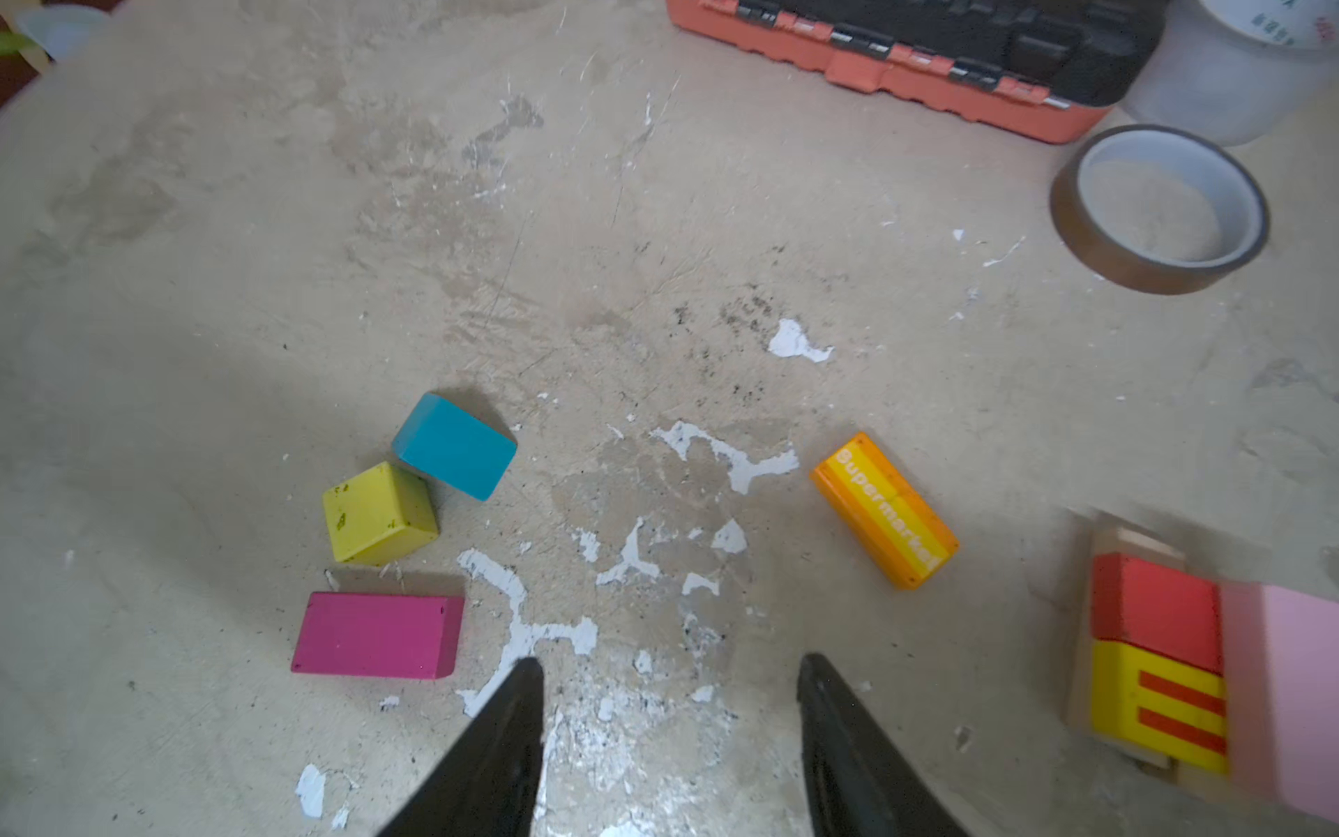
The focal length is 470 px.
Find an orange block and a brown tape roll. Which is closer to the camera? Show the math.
Orange block: pixel (884, 511), depth ≈ 19.6 cm
Brown tape roll: pixel (1160, 280), depth ≈ 23.2 cm
Comparison: 19.6 < 23.2
Closer: orange block
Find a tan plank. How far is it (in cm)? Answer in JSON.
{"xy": [1134, 543], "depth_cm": 18.7}
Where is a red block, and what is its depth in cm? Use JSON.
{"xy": [1156, 605], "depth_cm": 16.6}
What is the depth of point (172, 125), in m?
0.31
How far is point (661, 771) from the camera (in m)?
0.18
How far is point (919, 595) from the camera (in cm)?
19.9
